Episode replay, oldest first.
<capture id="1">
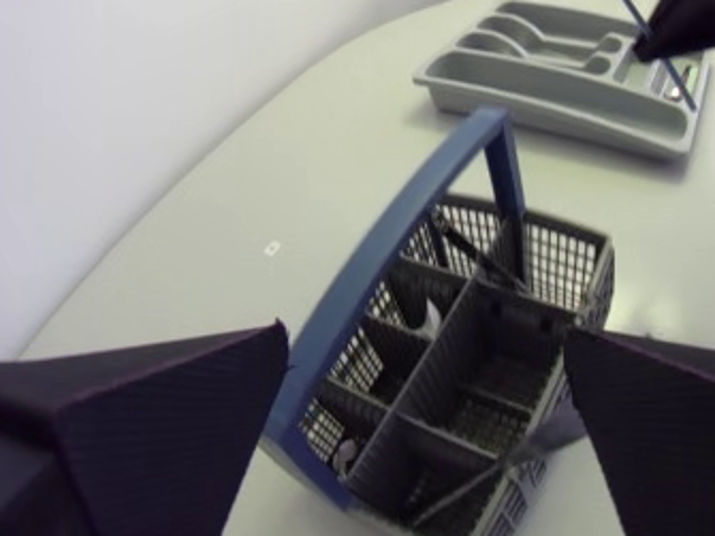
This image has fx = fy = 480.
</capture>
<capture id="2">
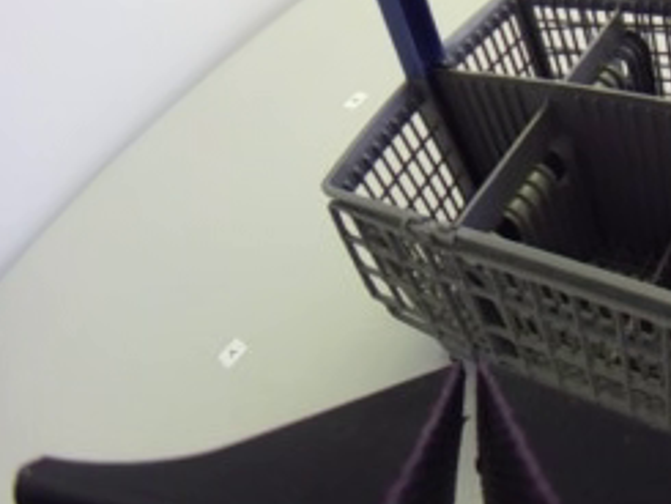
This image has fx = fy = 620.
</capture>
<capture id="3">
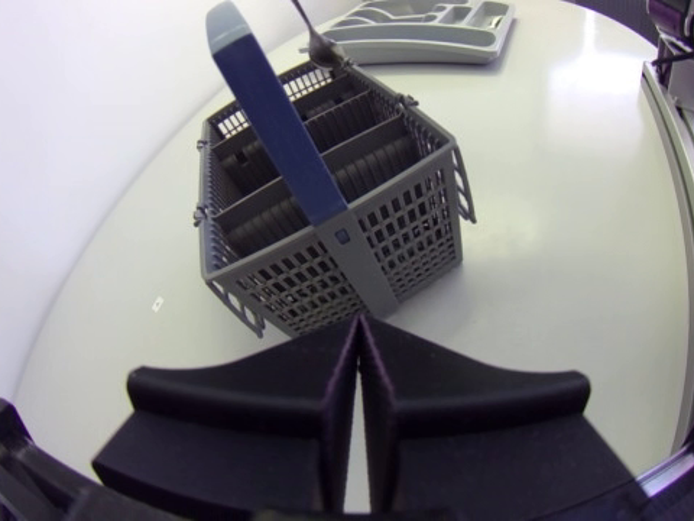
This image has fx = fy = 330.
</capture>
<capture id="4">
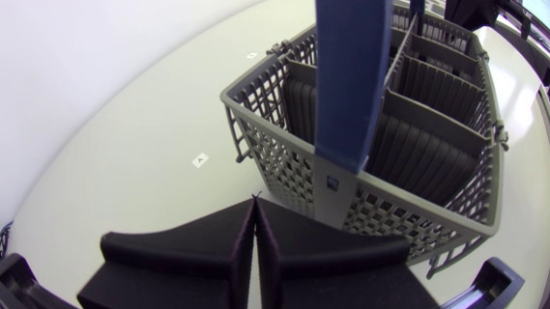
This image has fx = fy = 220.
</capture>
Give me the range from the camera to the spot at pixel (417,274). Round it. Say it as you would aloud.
thirteen centimetres
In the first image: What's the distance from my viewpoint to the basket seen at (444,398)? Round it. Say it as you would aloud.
thirty-one centimetres
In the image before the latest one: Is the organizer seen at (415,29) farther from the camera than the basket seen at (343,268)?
yes
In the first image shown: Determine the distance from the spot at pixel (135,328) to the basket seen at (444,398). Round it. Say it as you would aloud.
forty centimetres
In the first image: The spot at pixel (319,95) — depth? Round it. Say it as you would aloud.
seventy-five centimetres
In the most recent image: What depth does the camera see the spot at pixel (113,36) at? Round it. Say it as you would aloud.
thirty-five centimetres
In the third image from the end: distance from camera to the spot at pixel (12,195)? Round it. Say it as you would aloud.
sixty-two centimetres
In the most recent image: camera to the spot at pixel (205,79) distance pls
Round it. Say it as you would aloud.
thirty-six centimetres
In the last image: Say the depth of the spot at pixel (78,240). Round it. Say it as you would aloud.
twenty centimetres
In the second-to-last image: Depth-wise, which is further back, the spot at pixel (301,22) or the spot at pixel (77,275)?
the spot at pixel (301,22)
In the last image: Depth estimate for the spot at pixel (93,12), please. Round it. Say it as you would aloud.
twenty-eight centimetres
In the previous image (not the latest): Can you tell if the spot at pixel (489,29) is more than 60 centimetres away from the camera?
no
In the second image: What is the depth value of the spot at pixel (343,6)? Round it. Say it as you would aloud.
sixty-four centimetres
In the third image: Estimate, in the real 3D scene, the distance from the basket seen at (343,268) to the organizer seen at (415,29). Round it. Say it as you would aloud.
forty-nine centimetres
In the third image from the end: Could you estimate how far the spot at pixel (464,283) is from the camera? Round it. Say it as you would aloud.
twenty-two centimetres
